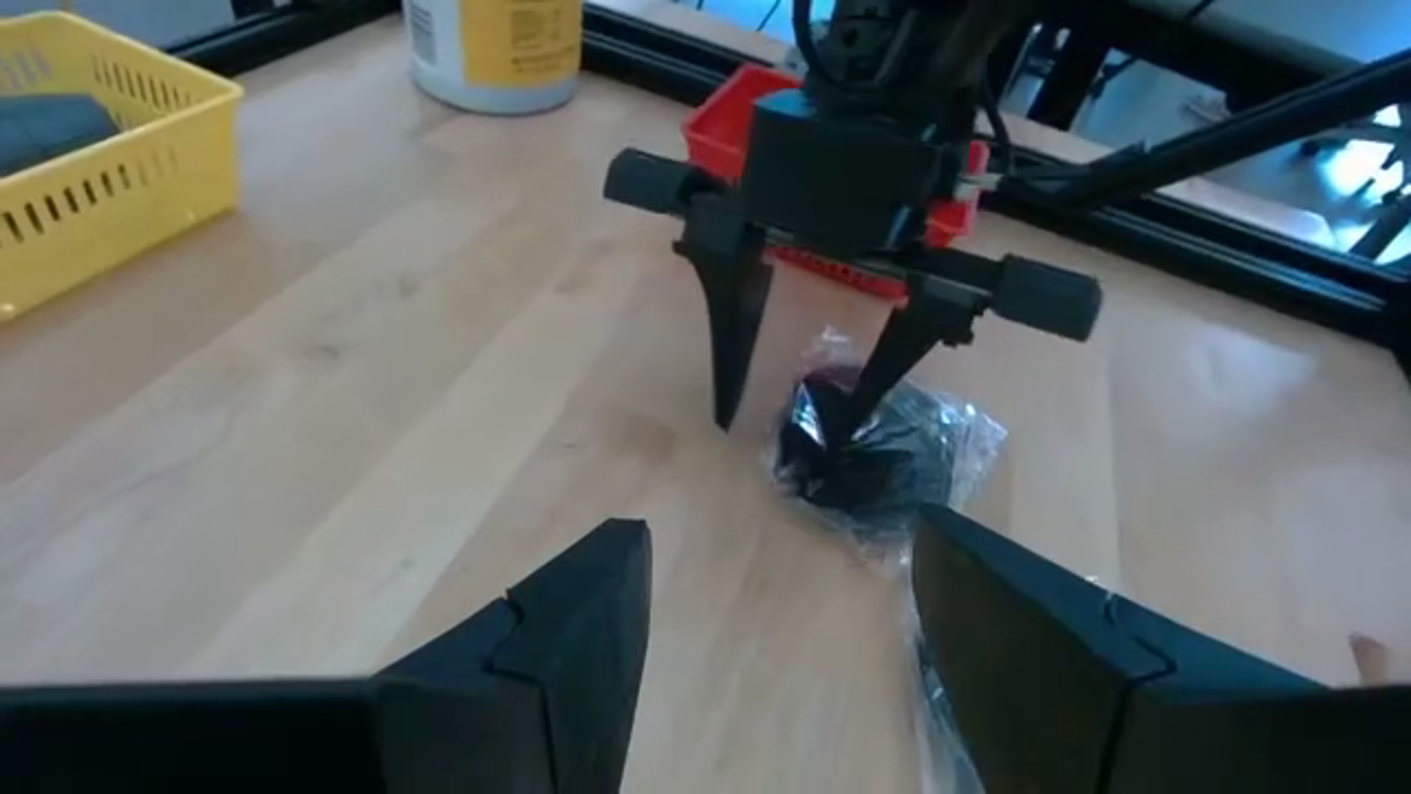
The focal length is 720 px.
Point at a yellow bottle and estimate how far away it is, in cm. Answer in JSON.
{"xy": [497, 47], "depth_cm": 42.2}
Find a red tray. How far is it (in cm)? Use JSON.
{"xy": [717, 124], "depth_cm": 39.5}
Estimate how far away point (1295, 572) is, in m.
0.302
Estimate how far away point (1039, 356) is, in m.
0.376
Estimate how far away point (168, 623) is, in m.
0.212
